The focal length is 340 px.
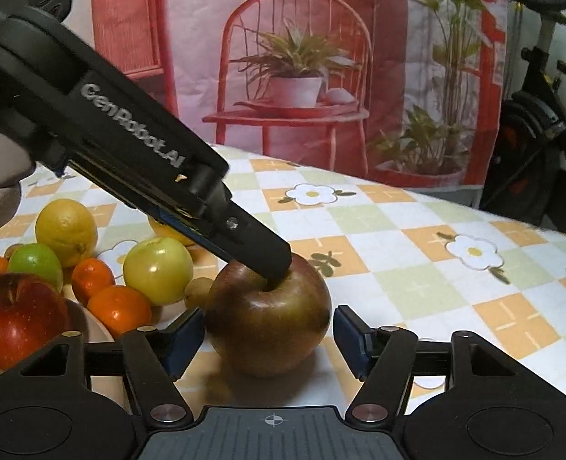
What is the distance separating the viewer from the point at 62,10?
4.80 inches

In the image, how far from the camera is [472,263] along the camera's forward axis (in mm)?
258

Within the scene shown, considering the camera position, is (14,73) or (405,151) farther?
(405,151)

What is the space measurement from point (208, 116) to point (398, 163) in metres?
0.594

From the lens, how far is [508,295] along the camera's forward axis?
0.219 meters

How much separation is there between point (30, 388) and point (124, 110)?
0.069 metres

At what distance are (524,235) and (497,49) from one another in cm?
94.4

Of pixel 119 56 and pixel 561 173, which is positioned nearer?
pixel 119 56

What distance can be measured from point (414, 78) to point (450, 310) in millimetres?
896

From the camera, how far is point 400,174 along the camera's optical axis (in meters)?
1.052

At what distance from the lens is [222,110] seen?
877mm

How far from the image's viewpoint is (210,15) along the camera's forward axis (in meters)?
0.736

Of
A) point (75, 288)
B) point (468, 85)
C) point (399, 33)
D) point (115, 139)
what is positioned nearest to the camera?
point (115, 139)

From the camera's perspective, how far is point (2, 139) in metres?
0.088

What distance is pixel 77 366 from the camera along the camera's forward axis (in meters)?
0.065

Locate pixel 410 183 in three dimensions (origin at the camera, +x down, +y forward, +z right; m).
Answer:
(-0.154, 1.074, 0.423)

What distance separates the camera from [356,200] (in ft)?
1.191

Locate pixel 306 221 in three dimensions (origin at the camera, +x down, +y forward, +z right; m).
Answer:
(-0.008, 0.323, 0.022)

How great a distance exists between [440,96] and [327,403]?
103.7cm

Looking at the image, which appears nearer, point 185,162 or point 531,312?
point 185,162

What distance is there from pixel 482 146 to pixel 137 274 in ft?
3.903

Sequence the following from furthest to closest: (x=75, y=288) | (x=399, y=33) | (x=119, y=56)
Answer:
(x=399, y=33)
(x=119, y=56)
(x=75, y=288)

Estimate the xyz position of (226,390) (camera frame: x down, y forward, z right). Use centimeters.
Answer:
(8.5, 16.5, -2.9)
